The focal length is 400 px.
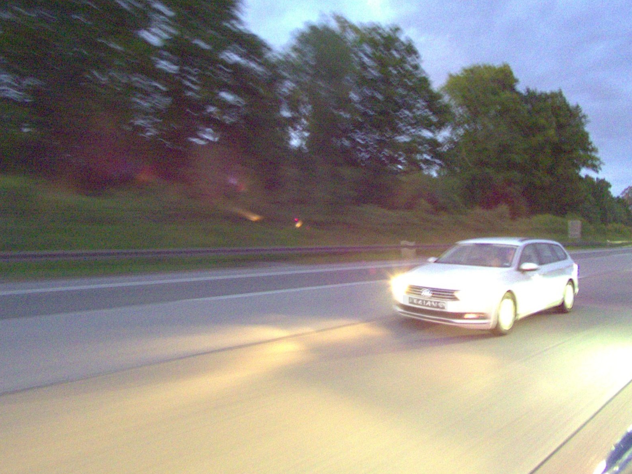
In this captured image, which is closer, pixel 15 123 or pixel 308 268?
pixel 308 268

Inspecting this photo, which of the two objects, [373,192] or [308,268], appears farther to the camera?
[373,192]

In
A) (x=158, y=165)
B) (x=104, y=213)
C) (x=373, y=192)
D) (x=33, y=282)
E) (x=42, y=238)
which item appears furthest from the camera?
(x=373, y=192)

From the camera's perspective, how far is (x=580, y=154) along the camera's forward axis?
65323 millimetres

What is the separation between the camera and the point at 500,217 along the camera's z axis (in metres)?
50.0

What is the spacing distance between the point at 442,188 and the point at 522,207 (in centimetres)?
1624

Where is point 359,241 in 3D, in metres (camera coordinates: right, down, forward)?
(3.06, 0.30, 28.11)

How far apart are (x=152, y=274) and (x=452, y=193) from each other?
167 ft

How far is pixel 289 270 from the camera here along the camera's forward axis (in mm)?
16652

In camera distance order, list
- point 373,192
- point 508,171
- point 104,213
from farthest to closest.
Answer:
point 508,171 → point 373,192 → point 104,213

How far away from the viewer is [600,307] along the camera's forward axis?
836 centimetres

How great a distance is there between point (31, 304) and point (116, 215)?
11.9 m

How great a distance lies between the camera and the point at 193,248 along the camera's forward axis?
16.9 meters

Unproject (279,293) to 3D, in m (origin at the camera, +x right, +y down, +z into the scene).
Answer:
(-0.91, 1.37, 10.08)

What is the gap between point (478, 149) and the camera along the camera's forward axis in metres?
64.1

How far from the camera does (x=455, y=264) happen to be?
6.96 meters

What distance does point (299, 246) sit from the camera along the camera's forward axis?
20601 mm

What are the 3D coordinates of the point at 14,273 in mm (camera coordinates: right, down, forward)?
(-9447, 1095, 12596)

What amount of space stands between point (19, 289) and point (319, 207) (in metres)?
19.5

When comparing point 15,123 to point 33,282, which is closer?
point 33,282

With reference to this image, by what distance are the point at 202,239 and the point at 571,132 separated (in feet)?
223

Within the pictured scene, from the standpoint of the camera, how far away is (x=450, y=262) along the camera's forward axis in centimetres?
729

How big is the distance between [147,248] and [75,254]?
4487 millimetres
